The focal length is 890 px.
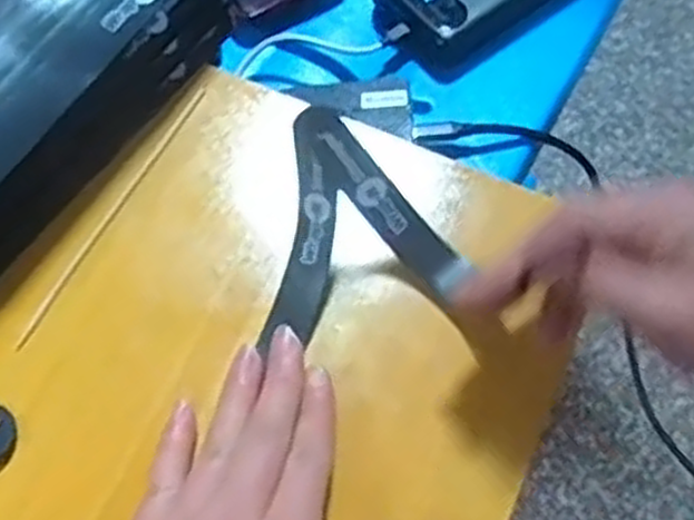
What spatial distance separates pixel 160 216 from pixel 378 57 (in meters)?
0.213

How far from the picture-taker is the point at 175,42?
42.7 cm

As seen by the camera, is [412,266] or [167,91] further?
[167,91]

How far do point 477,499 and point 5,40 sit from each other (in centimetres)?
27.5

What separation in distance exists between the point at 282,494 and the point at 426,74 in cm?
30.7

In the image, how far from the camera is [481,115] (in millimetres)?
539

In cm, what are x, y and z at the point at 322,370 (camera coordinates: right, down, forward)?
(-1.0, 4.4, 35.5)

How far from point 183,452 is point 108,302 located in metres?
0.081

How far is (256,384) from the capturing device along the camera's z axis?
353 mm

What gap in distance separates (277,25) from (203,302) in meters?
0.256

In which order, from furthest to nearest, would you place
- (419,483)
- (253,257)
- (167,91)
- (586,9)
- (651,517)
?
(651,517) > (586,9) > (167,91) > (253,257) > (419,483)

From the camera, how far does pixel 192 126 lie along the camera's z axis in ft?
1.384

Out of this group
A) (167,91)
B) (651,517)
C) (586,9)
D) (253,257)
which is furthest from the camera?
(651,517)

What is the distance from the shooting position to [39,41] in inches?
14.94

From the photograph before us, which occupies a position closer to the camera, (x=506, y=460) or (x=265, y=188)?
(x=506, y=460)

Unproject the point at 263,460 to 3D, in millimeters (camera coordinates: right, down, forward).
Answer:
(-31, 74, 329)

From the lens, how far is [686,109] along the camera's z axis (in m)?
1.060

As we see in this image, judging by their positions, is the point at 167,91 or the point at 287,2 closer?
the point at 167,91

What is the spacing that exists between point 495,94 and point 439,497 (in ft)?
0.927

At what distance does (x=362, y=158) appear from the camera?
356 mm

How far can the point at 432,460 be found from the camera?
352 millimetres

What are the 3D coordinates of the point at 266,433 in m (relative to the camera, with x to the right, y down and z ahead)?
(-0.030, 0.066, 0.336)

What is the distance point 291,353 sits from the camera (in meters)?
0.357
